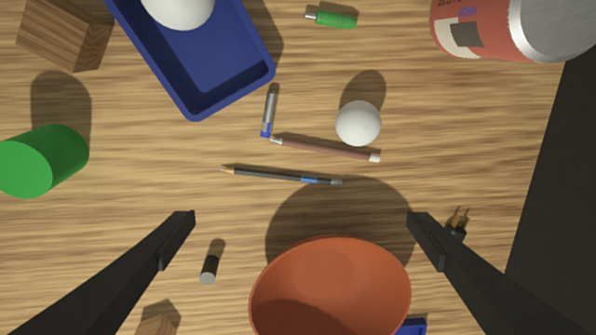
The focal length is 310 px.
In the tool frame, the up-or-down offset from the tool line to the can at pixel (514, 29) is 9 centimeters up.
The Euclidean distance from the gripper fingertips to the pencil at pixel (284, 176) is 17 centimeters.
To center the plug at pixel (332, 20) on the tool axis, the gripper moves 3 centimeters right and 11 centimeters up.
